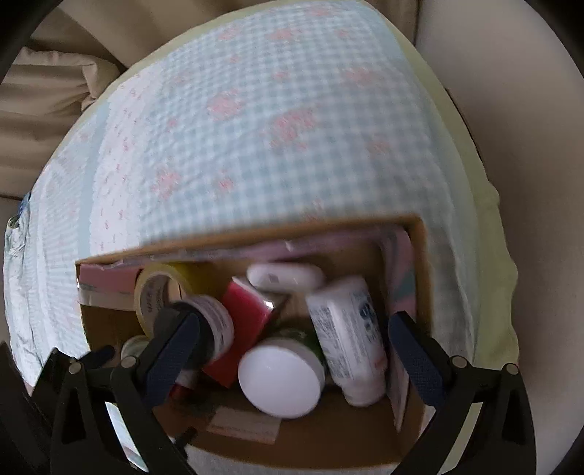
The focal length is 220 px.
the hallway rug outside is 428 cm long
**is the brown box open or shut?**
open

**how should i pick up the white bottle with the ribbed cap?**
grip it gently around its sides

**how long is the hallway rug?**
428 cm

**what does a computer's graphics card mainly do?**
renders images for the display

**How much length does the object at column 285, row 278 have?**
approx. 63 millimeters

**Quick check: width of the object at column 285, row 278?**
approx. 24 millimeters

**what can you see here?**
an open brown box holding a white bottle, a round white-topped container, a red item, a small white oval item and some round rolls, all on a pale flowery cloth.

